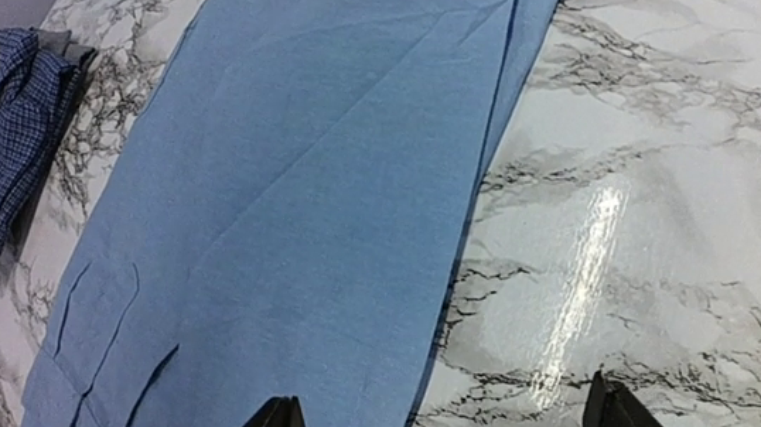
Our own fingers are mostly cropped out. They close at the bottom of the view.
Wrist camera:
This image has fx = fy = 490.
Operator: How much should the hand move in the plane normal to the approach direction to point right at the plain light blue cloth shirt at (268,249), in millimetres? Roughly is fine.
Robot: 85 millimetres left / 55 millimetres down
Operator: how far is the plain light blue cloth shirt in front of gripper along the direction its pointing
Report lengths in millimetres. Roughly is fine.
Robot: Roughly 144 millimetres
